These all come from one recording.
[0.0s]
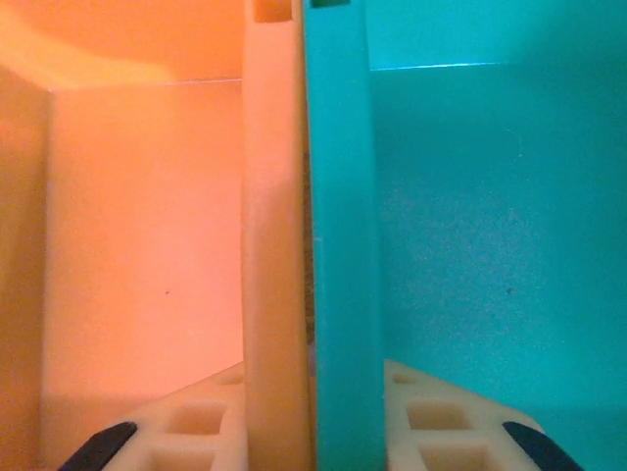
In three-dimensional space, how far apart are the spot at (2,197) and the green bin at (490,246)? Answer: ~0.164 m
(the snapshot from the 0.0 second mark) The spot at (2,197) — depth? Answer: ~0.126 m
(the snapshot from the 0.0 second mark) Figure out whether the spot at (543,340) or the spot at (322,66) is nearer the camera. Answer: the spot at (322,66)
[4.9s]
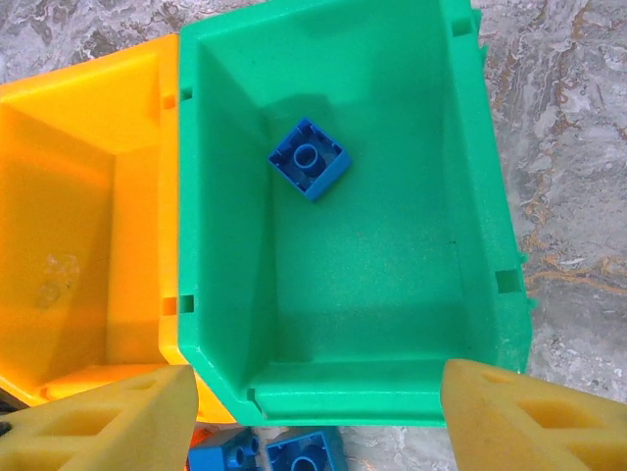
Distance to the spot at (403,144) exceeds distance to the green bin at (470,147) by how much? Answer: ~0.083 m
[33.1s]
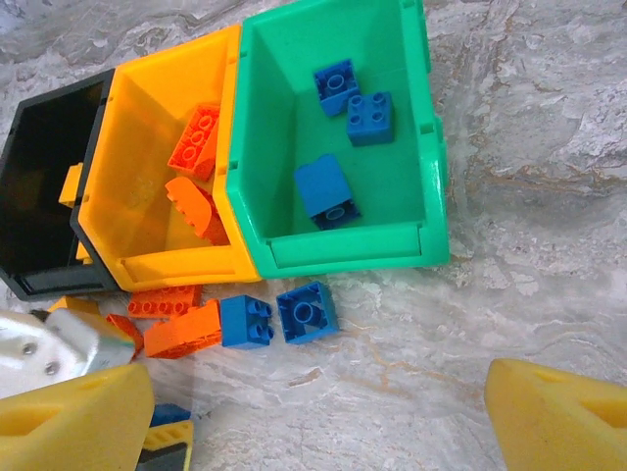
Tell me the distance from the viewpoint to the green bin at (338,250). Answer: ~0.231 m
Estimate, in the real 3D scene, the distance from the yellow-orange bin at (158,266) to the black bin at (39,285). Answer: ~0.137 m
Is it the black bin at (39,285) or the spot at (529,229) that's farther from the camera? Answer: the black bin at (39,285)
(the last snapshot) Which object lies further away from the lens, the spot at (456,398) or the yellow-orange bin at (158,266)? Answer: the yellow-orange bin at (158,266)
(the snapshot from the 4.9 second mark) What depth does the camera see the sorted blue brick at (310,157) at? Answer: ~0.209 m
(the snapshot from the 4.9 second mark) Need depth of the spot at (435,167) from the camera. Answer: ~0.201 m
